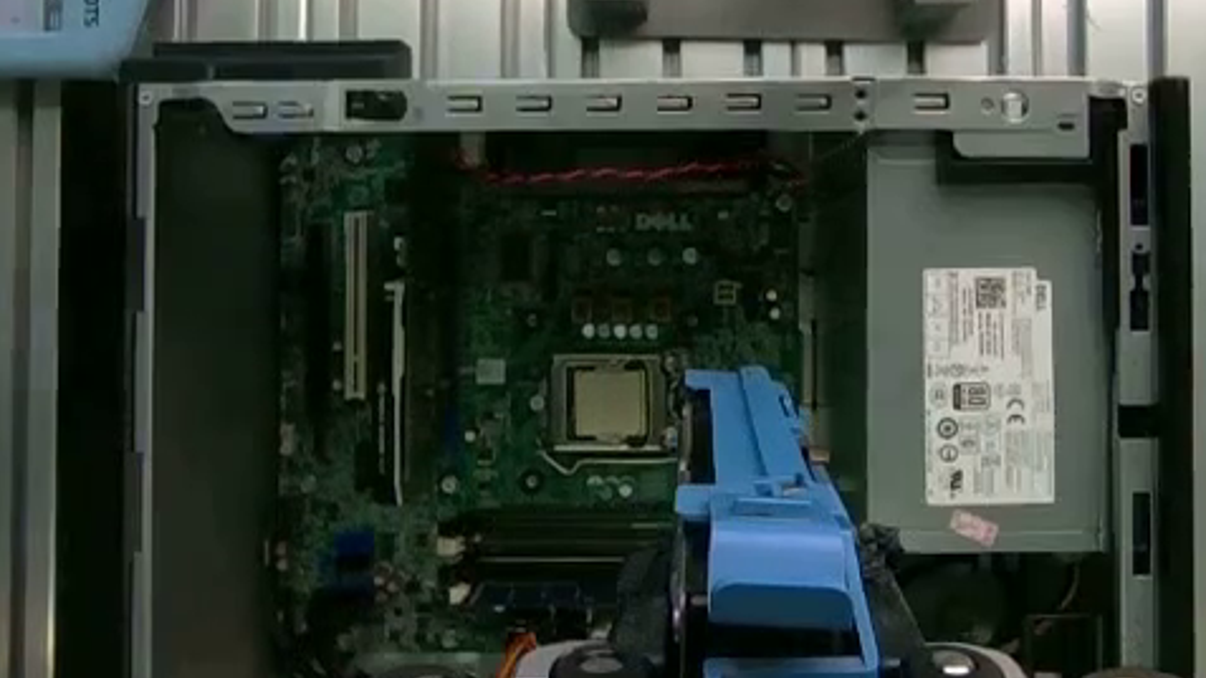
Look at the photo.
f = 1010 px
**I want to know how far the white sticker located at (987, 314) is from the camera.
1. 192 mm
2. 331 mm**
2. 331 mm

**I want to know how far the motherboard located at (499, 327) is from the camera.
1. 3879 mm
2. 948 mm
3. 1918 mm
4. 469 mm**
4. 469 mm

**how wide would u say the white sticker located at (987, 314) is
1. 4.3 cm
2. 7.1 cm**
1. 4.3 cm

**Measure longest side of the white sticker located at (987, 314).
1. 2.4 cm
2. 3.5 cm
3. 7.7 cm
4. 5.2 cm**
3. 7.7 cm

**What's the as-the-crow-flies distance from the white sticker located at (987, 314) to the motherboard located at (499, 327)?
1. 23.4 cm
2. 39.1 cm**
1. 23.4 cm

